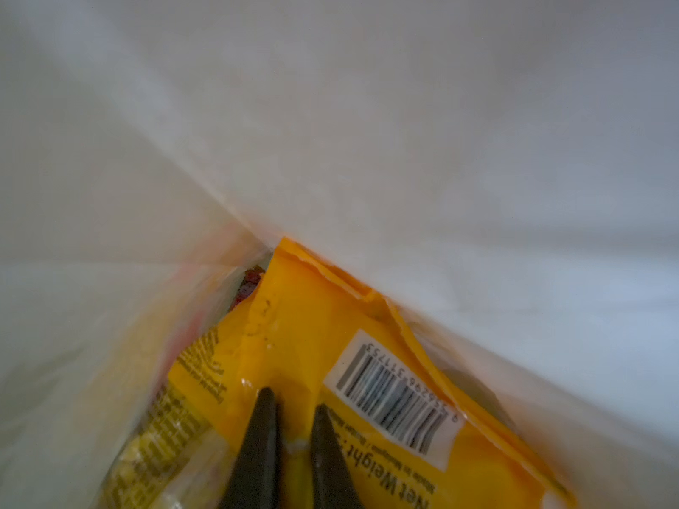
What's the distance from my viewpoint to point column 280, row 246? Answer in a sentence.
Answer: In camera coordinates, point column 280, row 246 has a depth of 4.8 inches.
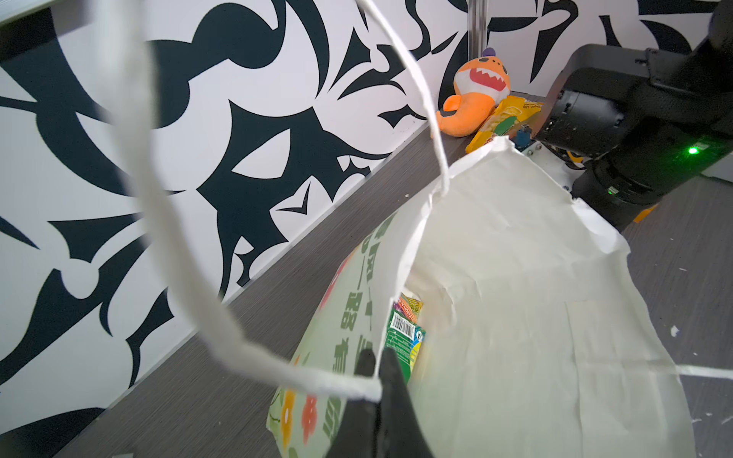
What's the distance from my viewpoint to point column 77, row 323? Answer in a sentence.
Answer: In camera coordinates, point column 77, row 323 has a depth of 14.1 inches.
